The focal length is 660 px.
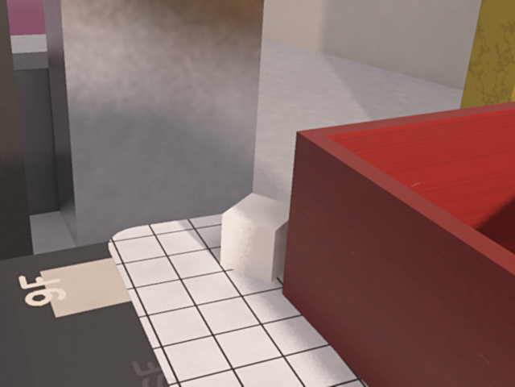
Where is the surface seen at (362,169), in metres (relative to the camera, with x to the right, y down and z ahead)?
(0.035, -0.008, 0.221)

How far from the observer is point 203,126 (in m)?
1.989

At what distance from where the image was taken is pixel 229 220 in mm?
289

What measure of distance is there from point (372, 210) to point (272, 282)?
0.088 m

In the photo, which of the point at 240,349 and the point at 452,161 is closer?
the point at 240,349

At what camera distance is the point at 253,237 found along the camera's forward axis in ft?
0.940

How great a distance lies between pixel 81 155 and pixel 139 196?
0.228 metres

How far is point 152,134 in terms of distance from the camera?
192.4 centimetres

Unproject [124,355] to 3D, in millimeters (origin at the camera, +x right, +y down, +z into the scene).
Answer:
(-49, 60, 243)

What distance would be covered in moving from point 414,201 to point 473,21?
12.329ft

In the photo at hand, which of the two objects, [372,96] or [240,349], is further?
[372,96]

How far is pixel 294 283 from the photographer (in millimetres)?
272

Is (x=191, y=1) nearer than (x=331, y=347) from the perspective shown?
No

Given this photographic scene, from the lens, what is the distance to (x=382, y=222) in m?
0.212

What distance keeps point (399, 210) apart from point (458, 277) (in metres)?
0.029

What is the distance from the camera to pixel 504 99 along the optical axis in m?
2.034

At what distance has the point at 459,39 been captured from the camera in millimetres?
3732
